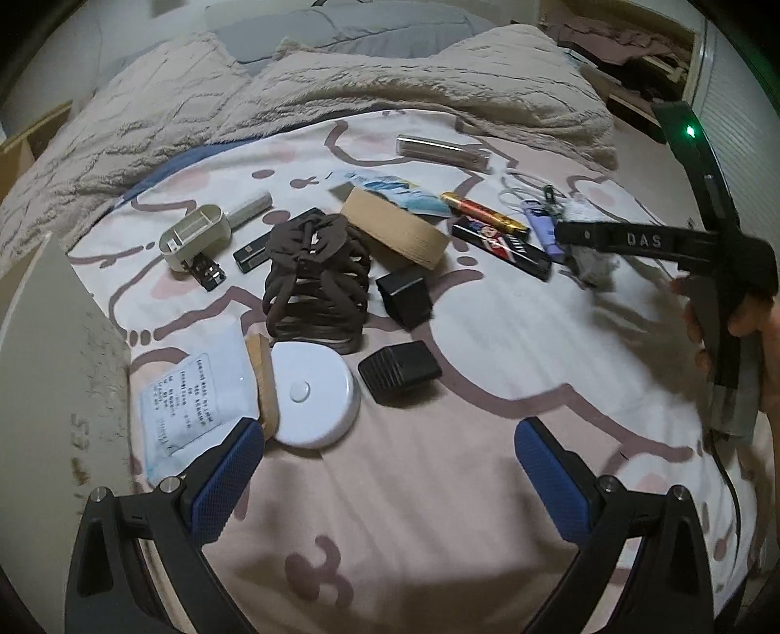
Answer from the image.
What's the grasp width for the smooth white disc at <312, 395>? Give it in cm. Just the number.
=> 4.1
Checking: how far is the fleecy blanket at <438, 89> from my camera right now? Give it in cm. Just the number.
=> 29.9
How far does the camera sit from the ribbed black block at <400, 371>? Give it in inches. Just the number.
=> 5.3
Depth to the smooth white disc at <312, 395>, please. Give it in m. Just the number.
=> 0.137
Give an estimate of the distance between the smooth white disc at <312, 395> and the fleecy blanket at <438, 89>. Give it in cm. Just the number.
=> 40.6
